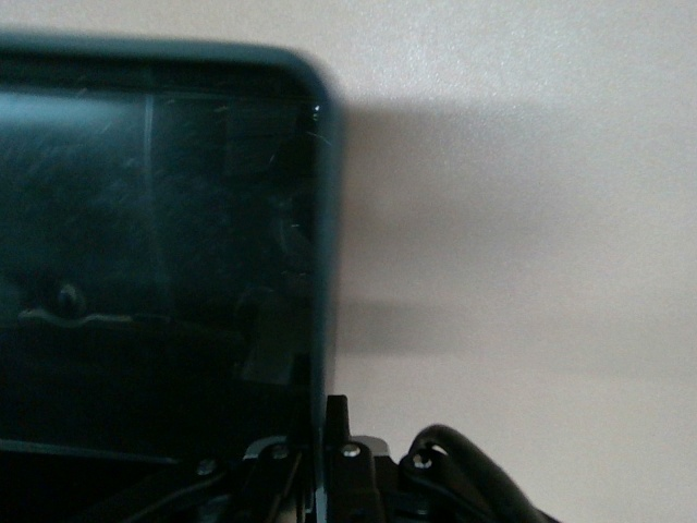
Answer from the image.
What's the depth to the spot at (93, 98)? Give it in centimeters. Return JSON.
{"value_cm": 19.2}
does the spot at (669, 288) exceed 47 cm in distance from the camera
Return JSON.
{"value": false}
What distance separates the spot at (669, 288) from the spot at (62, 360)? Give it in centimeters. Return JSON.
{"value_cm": 32.5}
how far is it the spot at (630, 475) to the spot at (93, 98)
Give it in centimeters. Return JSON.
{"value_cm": 35.0}
